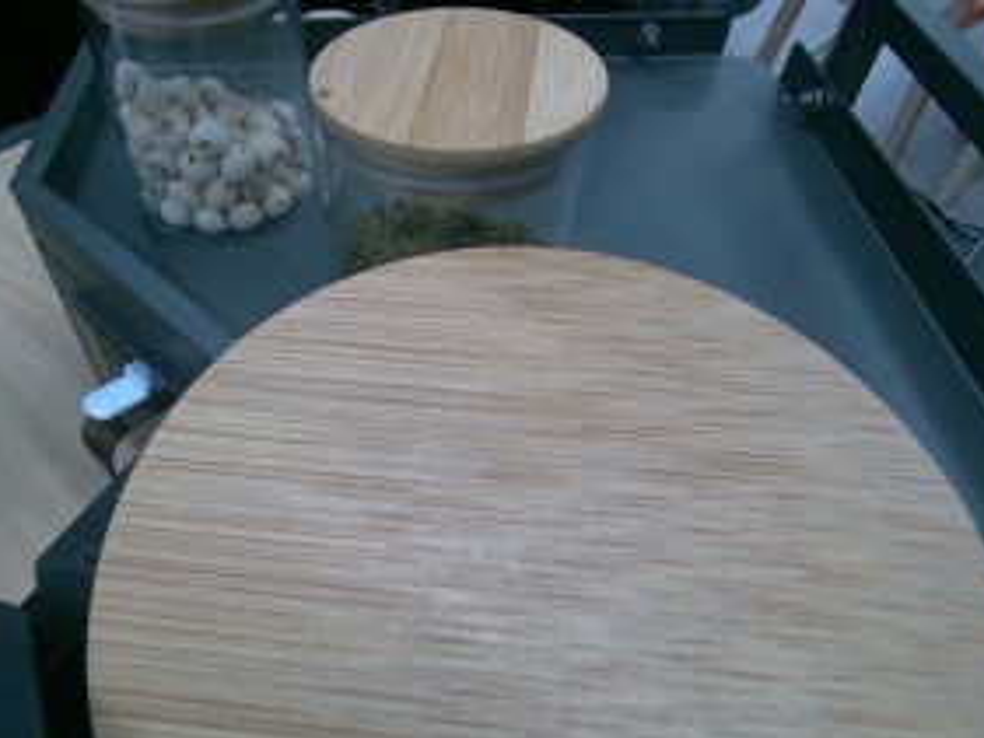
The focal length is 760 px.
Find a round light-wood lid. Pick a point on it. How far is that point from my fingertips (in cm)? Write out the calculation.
Where the fingertips would meet: pixel (486, 464), depth ~ 11.2 cm
Round light-wood lid: pixel (562, 561), depth ~ 6.6 cm
Forward = object depth - fingertip depth = 6.6 - 11.2 = -4.6 cm
Right of the fingertips ~ 0.3 cm
Down from the fingertips ~ 0.6 cm
Distance = sqrt(forward**2 + right**2 + down**2) = sqrt((-4.6)**2 + 0.3**2 + 0.6**2) = 4.6 cm
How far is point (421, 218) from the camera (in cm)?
17.0
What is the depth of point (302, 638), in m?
0.064
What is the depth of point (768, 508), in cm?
6.8
